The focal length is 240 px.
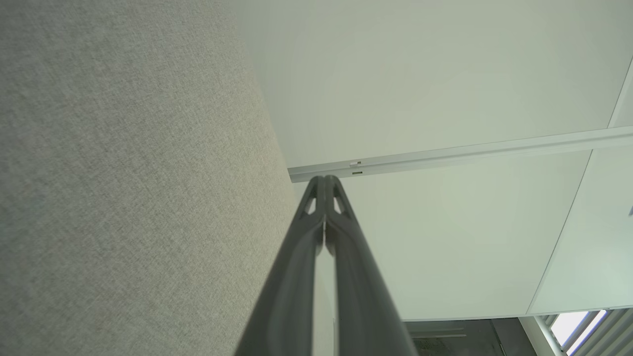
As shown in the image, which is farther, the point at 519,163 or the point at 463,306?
the point at 463,306

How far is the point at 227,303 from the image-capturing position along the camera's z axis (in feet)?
0.76

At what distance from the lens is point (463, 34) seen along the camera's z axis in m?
0.57

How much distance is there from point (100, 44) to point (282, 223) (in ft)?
1.01

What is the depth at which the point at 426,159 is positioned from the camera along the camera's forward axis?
74.4 centimetres

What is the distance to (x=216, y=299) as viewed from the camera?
0.716ft

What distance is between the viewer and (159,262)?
0.17 metres

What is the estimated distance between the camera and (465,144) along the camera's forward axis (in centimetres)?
69.5

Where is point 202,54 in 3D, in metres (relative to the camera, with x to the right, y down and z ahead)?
(-0.115, -0.116, 0.240)

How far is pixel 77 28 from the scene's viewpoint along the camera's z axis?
13.1 cm

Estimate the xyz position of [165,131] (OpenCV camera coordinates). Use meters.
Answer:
(-0.117, -0.029, 0.185)

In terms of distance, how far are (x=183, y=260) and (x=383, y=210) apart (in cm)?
78.4

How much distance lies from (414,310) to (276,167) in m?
1.16

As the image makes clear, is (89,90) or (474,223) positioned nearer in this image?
(89,90)

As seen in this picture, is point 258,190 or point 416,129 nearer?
point 258,190

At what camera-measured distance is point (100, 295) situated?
0.13m

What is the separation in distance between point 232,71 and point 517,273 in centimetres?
121.1

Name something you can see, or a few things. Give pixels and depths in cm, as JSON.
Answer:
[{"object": "metal rail", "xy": [444, 155], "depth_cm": 72.4}]
